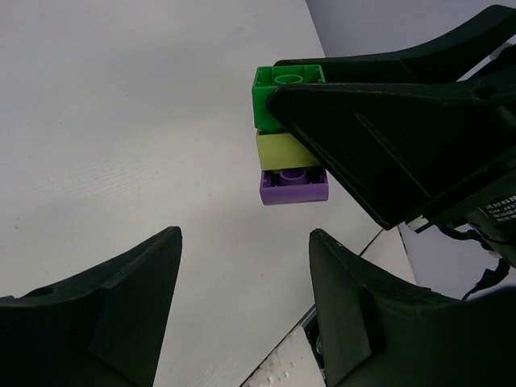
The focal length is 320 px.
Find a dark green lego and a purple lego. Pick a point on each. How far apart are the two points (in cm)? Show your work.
Dark green lego: pixel (269, 76), depth ≈ 15.1 cm
Purple lego: pixel (298, 185), depth ≈ 14.8 cm
Difference in the image plane ≈ 5.4 cm
Depth difference = 15.1 - 14.8 = 0.3 cm
Total distance = sqrt(difference in the image plane^2 + depth difference^2) = sqrt(5.4^2 + 0.3^2) = 5.4 cm
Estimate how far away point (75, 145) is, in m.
0.293
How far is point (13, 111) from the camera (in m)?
0.264
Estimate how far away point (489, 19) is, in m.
0.148
